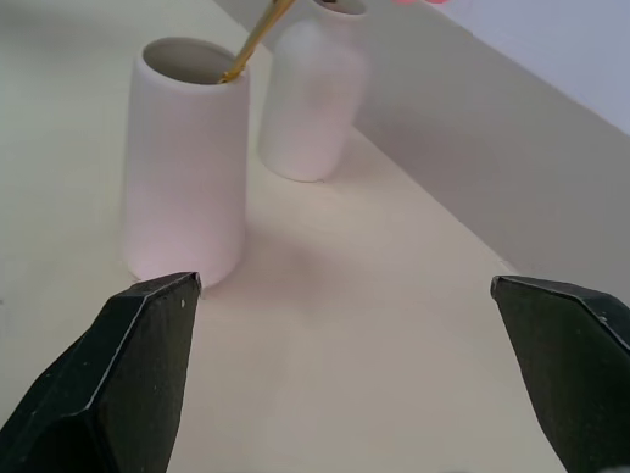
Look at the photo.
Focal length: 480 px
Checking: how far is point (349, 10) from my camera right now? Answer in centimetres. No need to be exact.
Around 34 cm.

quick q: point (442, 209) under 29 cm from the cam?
nope

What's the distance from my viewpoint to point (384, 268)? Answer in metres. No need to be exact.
Roughly 0.37 m.

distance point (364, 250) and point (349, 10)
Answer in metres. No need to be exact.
Just about 0.18 m.

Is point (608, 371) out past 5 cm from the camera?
yep

